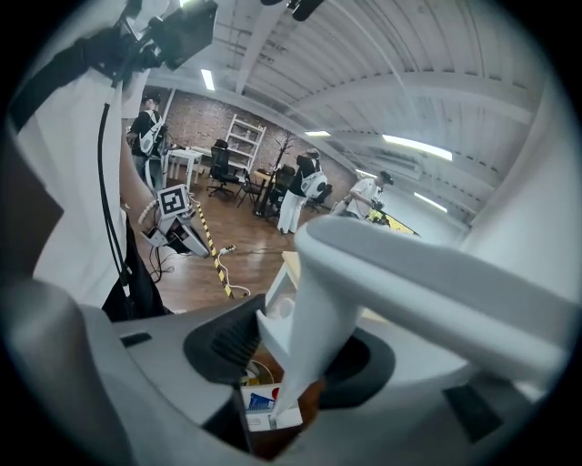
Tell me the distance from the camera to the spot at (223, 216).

2.29 m.

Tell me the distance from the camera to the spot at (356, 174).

5.39 m.

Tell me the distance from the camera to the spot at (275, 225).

2.82 m.

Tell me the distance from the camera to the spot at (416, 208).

3.57 m.

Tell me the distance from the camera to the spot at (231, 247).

1.67 m.

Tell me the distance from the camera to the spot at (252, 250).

1.83 m.

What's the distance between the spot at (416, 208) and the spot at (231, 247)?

5.39 m.

